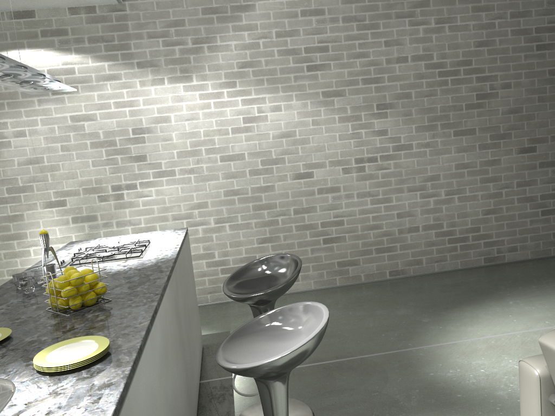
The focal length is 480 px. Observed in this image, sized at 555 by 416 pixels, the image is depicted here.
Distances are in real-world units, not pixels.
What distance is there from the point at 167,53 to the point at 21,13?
1.34 meters

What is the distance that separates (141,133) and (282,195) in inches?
59.1

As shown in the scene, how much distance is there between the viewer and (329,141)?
486 centimetres

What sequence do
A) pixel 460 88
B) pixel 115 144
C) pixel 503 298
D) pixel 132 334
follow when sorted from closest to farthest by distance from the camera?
pixel 132 334 < pixel 503 298 < pixel 115 144 < pixel 460 88

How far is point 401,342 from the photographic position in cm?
358

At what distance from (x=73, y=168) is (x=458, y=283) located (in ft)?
12.9

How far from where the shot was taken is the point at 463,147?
504 cm

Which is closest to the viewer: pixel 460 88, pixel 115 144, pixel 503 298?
pixel 503 298

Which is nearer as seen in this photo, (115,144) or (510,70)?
(115,144)

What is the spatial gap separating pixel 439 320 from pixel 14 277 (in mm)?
3085

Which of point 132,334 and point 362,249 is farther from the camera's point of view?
point 362,249

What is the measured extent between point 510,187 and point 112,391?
4937 mm

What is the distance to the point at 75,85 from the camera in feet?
14.8

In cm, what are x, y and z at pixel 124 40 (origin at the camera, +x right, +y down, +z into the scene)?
(-144, -158, 451)

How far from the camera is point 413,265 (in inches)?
202

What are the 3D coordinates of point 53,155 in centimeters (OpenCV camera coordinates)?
(-212, -50, 456)

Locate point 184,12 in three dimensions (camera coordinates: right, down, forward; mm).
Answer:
(-884, -1847, 4544)

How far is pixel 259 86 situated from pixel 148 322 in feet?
11.2

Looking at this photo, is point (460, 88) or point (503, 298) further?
point (460, 88)

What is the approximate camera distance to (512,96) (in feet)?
16.5

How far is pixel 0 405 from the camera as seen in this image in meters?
1.23

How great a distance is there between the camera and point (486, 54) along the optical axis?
4.94 m

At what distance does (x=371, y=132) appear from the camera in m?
4.90
